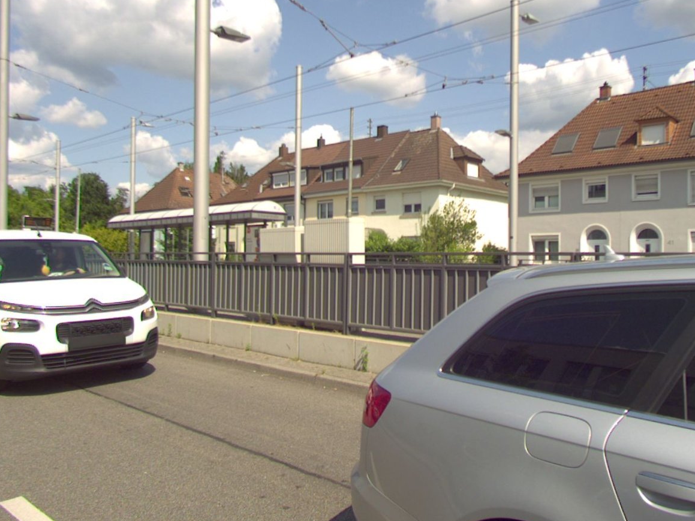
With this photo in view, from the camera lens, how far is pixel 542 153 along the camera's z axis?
112ft

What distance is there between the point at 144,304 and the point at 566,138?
103 ft

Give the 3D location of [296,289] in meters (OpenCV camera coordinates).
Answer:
(-0.65, 0.36, 7.79)

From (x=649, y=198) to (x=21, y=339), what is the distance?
2927 cm

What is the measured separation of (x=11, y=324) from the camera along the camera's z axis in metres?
6.57

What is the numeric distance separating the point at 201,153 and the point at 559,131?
29.8 m

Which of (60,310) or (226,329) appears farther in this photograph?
(226,329)

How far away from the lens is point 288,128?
78.4 feet

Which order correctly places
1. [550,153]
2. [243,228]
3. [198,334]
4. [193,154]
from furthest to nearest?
[550,153] → [243,228] → [193,154] → [198,334]

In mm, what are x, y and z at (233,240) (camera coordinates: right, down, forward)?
(-10007, -1708, 53623)

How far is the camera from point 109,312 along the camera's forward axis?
269 inches

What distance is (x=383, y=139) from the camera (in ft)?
154

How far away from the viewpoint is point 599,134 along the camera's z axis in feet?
107

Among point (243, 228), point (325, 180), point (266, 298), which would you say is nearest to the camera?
point (266, 298)

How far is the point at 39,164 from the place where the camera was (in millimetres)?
30664

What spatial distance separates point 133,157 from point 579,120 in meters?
25.8

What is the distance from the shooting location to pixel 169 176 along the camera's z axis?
67.3 meters

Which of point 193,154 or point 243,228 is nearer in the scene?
point 193,154

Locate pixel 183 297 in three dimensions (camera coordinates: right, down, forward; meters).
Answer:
(-2.60, 0.56, 9.74)

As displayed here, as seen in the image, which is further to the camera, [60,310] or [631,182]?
[631,182]

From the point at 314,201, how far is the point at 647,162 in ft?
81.0

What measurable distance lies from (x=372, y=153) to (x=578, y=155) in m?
17.7

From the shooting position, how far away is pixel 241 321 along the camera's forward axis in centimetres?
862
